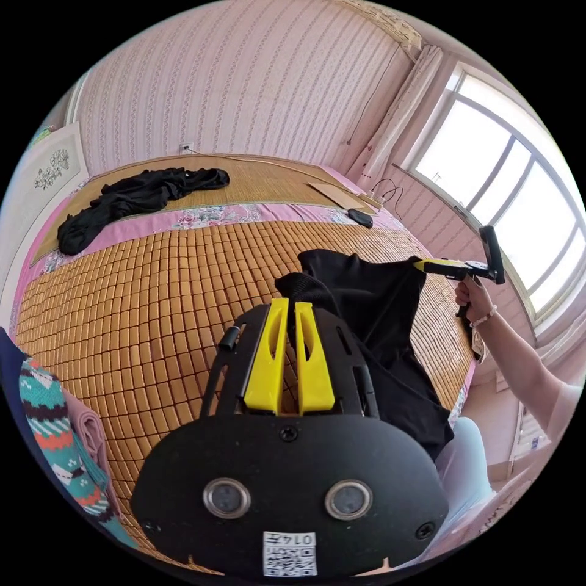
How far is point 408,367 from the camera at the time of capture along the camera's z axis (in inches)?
15.88

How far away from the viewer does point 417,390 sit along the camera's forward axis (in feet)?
1.191

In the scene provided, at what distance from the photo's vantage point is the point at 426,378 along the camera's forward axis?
389mm

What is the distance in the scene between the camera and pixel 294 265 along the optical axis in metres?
0.473

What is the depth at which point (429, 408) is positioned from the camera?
33.5 cm
